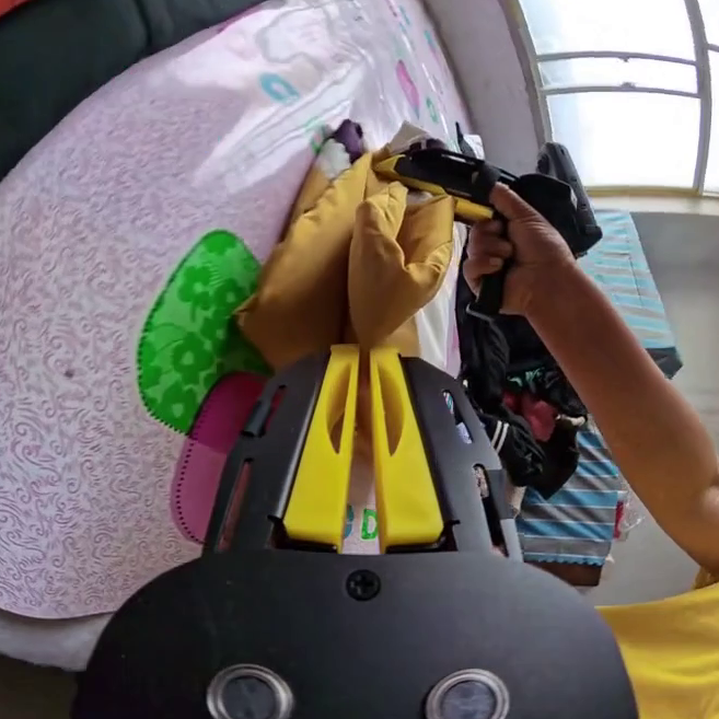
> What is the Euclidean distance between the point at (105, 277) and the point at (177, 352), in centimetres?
8.1
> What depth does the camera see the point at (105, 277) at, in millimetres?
163
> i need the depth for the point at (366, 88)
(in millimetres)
528
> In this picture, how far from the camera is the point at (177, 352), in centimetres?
21.8
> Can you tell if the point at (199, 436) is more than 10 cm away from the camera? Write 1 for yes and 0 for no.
1
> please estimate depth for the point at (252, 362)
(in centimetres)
28.5
